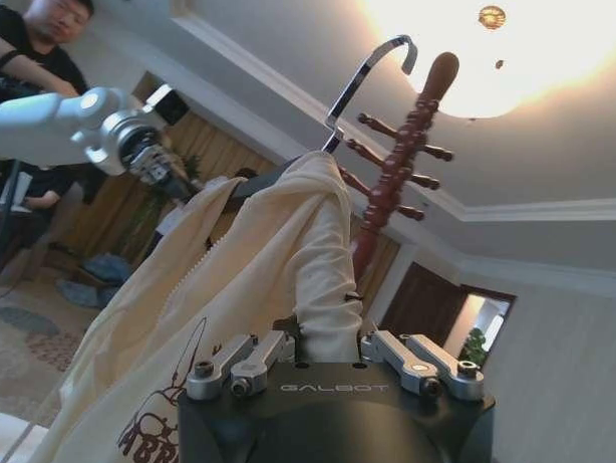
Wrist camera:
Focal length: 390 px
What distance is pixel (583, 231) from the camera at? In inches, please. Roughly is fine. 125 in.
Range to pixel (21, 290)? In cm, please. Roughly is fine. 293 cm.
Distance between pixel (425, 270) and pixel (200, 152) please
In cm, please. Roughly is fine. 325 cm.
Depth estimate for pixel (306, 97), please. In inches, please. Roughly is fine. 147 in.
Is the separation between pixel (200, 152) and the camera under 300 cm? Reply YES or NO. NO.
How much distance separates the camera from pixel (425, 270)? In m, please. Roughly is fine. 5.02 m.
